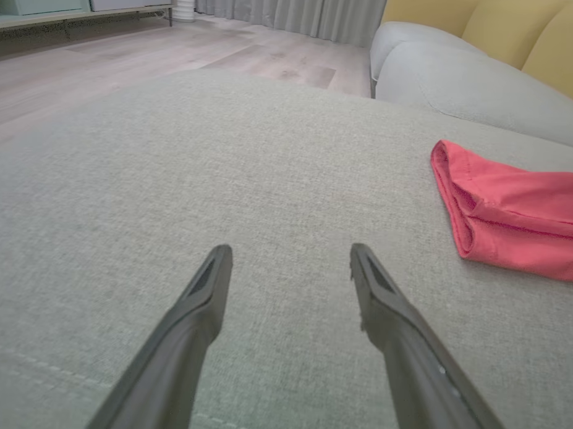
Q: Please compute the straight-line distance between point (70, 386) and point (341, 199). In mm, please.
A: 186
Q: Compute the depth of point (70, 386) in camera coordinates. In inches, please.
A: 5.1
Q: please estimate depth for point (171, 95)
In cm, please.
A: 34.8
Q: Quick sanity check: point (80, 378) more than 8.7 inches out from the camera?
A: no
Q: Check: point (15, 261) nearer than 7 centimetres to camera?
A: no
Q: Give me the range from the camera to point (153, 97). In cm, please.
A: 34.0
